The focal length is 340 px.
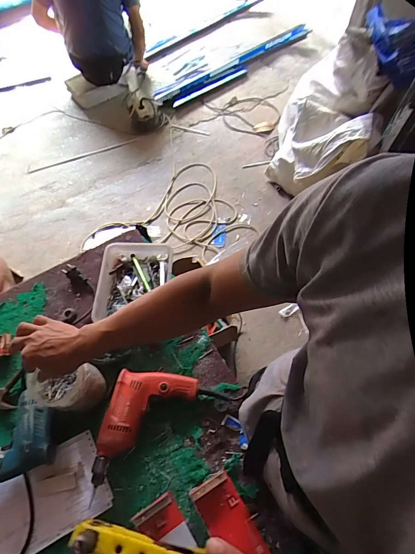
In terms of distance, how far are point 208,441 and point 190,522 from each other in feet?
0.462

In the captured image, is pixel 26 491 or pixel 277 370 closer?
pixel 277 370

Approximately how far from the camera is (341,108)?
1.570 m

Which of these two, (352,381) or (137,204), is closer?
(352,381)

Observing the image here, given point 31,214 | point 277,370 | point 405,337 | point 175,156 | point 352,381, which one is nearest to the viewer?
point 405,337

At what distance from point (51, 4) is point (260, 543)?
240.7 cm

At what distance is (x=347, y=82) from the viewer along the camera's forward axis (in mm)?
1509

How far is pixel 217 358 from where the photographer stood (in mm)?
753

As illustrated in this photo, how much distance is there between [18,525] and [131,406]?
0.937 ft

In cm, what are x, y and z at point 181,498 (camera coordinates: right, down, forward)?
(-4.9, 41.9, 62.6)

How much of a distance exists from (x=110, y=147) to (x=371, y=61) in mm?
1346

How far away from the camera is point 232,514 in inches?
22.92

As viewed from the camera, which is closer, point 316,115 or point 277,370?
point 277,370

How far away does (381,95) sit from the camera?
151.0 centimetres

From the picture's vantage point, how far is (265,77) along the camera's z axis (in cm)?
229.8

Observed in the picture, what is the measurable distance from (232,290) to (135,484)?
0.457 metres

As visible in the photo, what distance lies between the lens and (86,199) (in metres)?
1.776

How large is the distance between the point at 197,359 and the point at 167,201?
1.190 metres

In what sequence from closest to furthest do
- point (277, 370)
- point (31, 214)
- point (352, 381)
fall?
point (352, 381) → point (277, 370) → point (31, 214)

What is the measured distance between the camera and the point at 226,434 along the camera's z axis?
0.680m

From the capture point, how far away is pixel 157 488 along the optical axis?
631mm

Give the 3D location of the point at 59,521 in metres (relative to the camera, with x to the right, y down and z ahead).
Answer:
(-0.272, 0.449, 0.606)

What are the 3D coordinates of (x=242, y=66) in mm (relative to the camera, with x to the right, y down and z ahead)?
(241, -1440, 2368)
